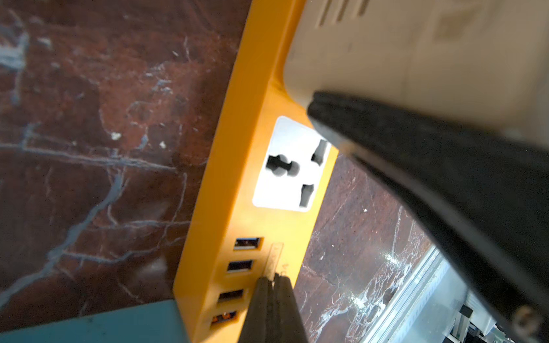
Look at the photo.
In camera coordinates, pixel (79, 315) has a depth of 8.7 cm.
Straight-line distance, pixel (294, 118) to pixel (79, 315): 11.0 cm.
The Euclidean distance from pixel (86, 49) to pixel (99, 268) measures 7.5 cm.
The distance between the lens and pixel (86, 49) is 6.7 cm.
